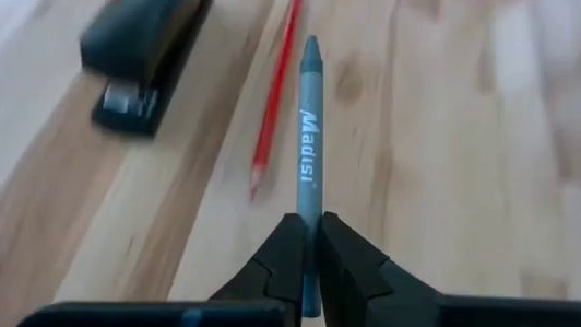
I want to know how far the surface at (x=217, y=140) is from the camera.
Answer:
Approx. 0.198 meters.
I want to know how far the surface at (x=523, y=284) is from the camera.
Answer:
Approx. 0.203 meters.
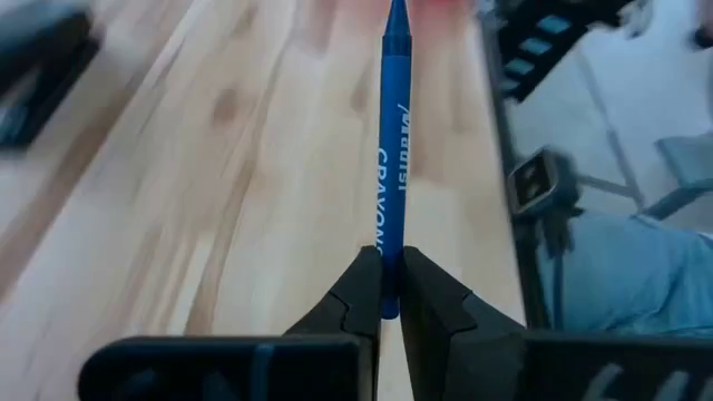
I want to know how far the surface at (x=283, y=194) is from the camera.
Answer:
Approx. 0.264 meters.
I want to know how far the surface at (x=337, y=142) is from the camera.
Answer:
Approx. 0.305 meters.
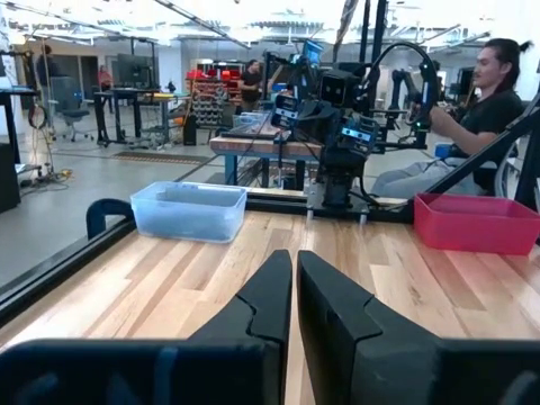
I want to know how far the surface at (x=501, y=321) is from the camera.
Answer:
Approx. 0.435 meters.
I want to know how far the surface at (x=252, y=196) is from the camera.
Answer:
Approx. 0.847 meters.
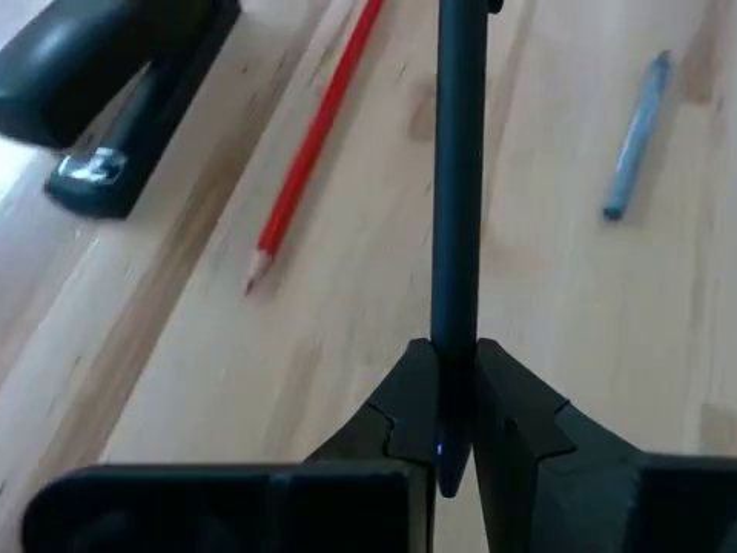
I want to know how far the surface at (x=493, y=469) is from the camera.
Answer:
Approx. 0.071 meters.
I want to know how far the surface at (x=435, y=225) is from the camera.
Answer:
Approx. 0.096 meters.
